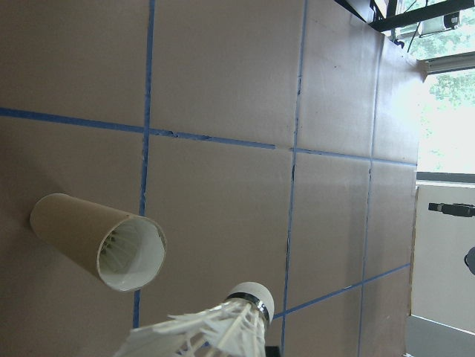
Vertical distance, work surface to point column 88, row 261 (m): 0.209
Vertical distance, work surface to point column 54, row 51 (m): 0.000
